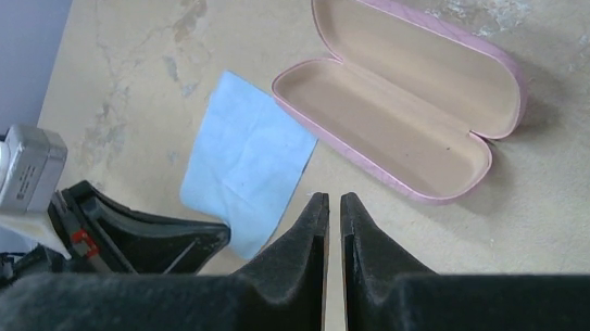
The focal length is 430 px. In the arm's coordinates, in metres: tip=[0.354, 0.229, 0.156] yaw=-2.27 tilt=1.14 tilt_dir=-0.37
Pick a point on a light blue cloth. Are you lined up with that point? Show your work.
Light blue cloth: at (251, 150)
Going straight down, the gripper lands at: (441, 205)
Error right in the image ≈ -0.189 m
Error up in the image ≈ 0.053 m
Image right, in the arm's axes = (cos(yaw), sin(yaw)) = (cos(-2.27), sin(-2.27)) = (-0.644, -0.765)
Image up, in the arm's axes = (-sin(yaw), cos(yaw)) = (0.765, -0.644)
Move = error right × image right + error up × image up = -0.189 × (-0.644, -0.765) + 0.053 × (0.765, -0.644) = (0.162, 0.110) m
Target = tip + move = (0.354, 0.229) + (0.162, 0.110) = (0.516, 0.339) m
Distance to move = √(0.162² + 0.110²) = 0.196 m
Lined up (within 0.02 m)? 0.196 ≥ 0.02, so no
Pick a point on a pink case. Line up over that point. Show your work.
Pink case: at (413, 90)
Going straight down, the gripper lands at: (441, 205)
Error right in the image ≈ -0.030 m
Error up in the image ≈ 0.076 m
Image right, in the arm's axes = (cos(yaw), sin(yaw)) = (cos(-2.27), sin(-2.27)) = (-0.644, -0.765)
Image up, in the arm's axes = (-sin(yaw), cos(yaw)) = (0.765, -0.644)
Move = error right × image right + error up × image up = -0.030 × (-0.644, -0.765) + 0.076 × (0.765, -0.644) = (0.077, -0.026) m
Target = tip + move = (0.354, 0.229) + (0.077, -0.026) = (0.431, 0.203) m
Distance to move = √(0.077² + (-0.026)²) = 0.081 m
Lined up already (within 0.02 m)? 0.081 ≥ 0.02, so no
